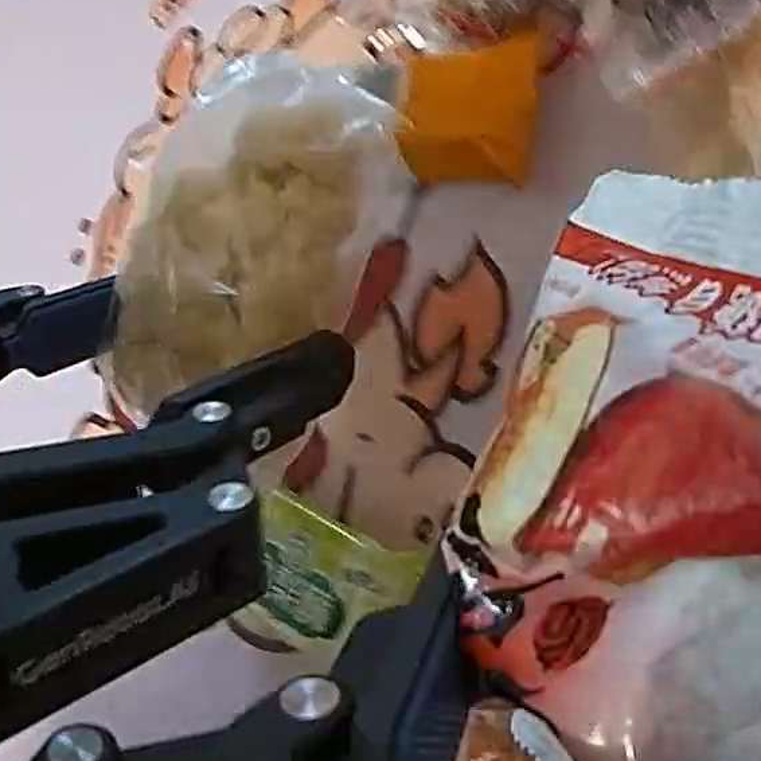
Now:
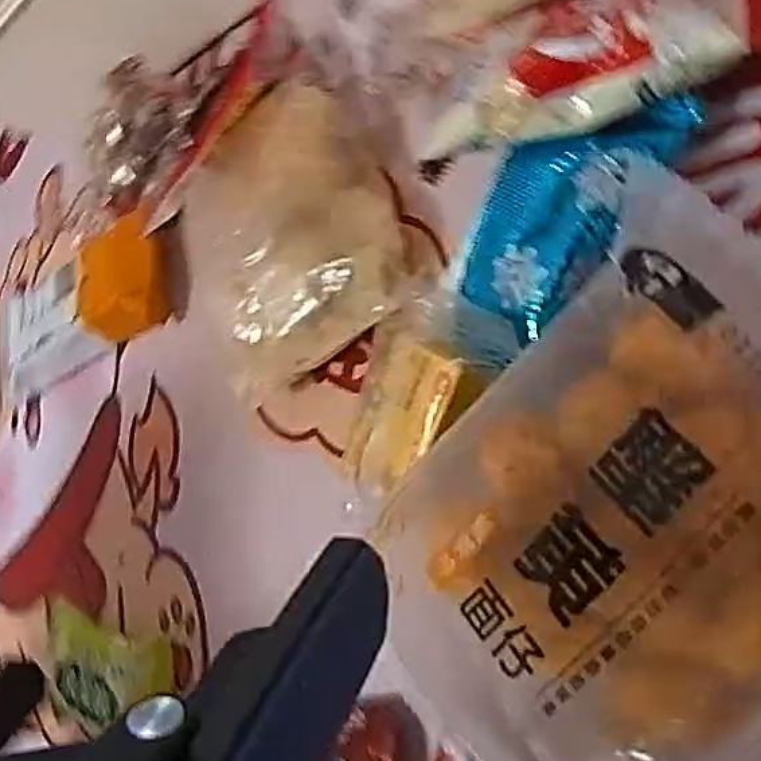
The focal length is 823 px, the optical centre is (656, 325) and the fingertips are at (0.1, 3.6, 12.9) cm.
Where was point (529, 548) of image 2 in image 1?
out of view
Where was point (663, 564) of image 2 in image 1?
out of view
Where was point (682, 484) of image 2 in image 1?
out of view
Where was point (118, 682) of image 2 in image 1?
[356, 590]
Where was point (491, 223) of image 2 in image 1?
out of view
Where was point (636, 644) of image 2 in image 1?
out of view
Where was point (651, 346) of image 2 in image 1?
out of view
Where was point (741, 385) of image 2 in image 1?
out of view
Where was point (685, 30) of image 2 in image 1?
out of view
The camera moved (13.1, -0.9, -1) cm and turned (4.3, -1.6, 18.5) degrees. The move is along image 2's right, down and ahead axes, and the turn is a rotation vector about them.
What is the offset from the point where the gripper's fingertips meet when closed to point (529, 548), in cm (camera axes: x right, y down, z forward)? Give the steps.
Match in image 1: out of view, so can't triangulate
Depth by eye ≈ 13.8 cm
Right of the camera ≈ -2.2 cm
Down from the camera ≈ 3.9 cm
From the fingertips = (right, down, depth) - fingertips = (-2.2, 3.9, 13.8) - (0.1, 3.6, 12.9) = (-2.3, 0.3, 0.9) cm
Between the fingers? maybe
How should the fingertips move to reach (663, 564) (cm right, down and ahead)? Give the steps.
Match in image 1: out of view, so can't triangulate
Depth by eye ≈ 12.9 cm
Right of the camera ≈ 0.1 cm
Down from the camera ≈ 3.9 cm
From the fingertips = (right, down, depth) - fingertips = (0.1, 3.9, 12.9) - (0.1, 3.6, 12.9) = (0.0, 0.3, 0.0) cm
Between the fingers? yes
